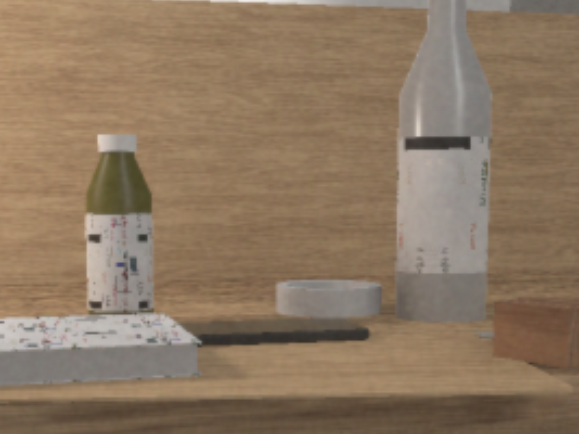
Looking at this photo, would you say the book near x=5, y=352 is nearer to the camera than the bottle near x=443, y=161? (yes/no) Yes
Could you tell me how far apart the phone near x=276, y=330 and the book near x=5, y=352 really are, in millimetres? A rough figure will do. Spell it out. Two hundred fourteen millimetres
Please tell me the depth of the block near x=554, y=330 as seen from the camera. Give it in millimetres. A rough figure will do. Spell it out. Six hundred millimetres
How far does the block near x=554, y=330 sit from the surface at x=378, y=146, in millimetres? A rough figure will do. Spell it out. Six hundred seventy-eight millimetres
